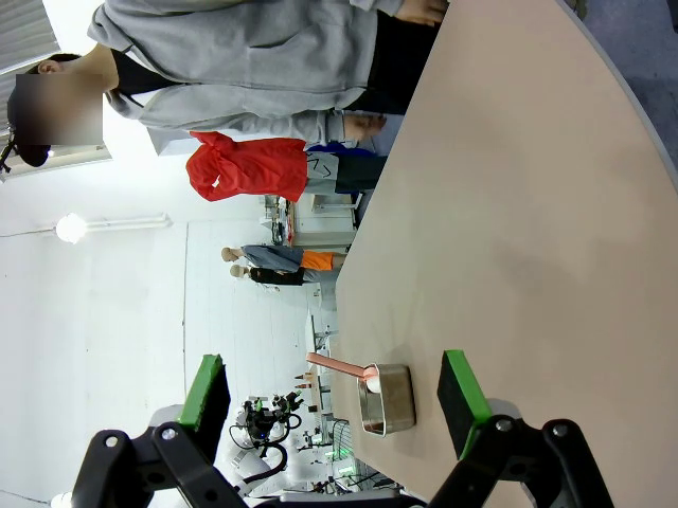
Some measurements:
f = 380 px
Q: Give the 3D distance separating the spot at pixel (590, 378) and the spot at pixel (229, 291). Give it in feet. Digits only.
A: 18.6
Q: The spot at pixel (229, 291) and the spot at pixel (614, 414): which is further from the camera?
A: spot at pixel (229, 291)
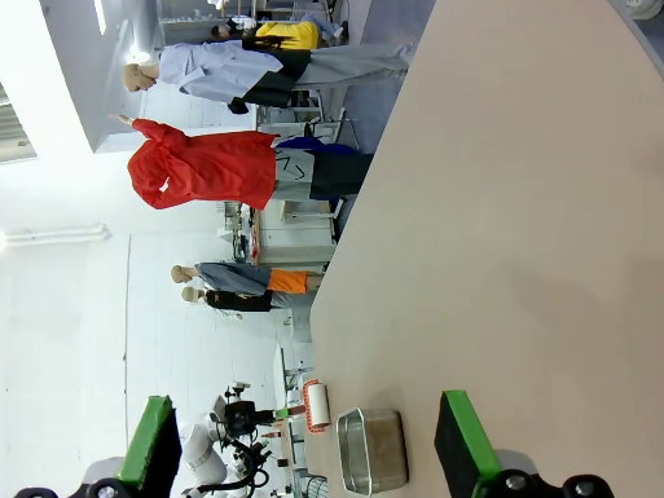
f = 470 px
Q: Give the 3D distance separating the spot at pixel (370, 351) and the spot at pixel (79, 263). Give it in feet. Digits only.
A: 18.6
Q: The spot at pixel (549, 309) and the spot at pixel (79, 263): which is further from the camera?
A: spot at pixel (79, 263)
